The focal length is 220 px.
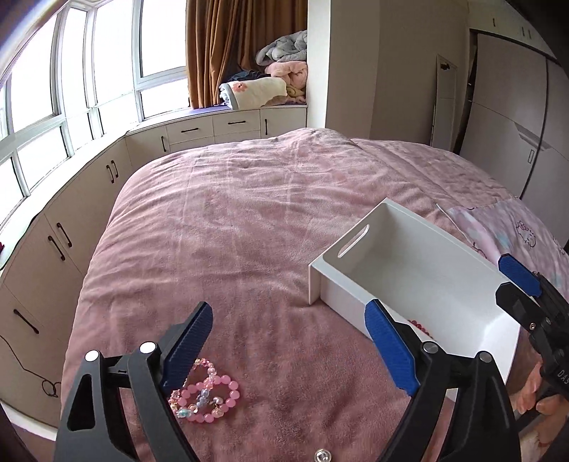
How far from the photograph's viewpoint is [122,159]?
1.134 m

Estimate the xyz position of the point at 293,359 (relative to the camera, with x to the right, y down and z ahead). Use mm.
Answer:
(9, 142, 246)

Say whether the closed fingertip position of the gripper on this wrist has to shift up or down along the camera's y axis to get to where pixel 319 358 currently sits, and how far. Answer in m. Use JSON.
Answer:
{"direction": "down", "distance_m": 0.108}

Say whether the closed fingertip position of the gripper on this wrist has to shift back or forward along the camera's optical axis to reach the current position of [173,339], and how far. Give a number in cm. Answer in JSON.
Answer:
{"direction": "back", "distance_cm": 5.4}

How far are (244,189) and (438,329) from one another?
0.492 m

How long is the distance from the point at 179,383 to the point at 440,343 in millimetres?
335

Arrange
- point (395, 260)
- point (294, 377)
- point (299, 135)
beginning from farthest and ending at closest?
point (299, 135) > point (395, 260) > point (294, 377)

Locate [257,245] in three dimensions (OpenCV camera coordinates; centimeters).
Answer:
(-5.1, 0.0, 38.0)

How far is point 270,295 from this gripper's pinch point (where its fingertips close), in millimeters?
186

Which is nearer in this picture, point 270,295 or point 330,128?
point 270,295

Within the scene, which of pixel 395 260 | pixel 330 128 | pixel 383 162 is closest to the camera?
pixel 395 260

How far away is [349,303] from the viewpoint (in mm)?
252

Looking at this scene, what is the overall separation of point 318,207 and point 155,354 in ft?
1.410

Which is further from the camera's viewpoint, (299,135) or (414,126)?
(414,126)

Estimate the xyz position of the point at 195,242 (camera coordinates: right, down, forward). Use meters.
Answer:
(-0.166, -0.004, 0.376)

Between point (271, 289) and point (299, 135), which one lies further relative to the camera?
point (299, 135)

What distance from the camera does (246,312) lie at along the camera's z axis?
28.8 cm

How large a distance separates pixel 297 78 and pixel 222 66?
2.145ft

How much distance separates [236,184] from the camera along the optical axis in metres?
0.516

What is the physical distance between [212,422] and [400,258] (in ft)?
1.236

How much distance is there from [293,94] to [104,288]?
1.739 meters

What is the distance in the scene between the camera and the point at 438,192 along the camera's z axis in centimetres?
53.0

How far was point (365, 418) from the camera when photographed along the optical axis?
18.6cm

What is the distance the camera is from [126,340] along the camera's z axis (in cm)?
23.0

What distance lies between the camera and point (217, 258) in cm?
35.3

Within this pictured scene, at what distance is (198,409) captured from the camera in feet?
0.621

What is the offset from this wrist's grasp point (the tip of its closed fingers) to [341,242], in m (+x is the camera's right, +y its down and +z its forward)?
(0.071, -0.038, 0.147)
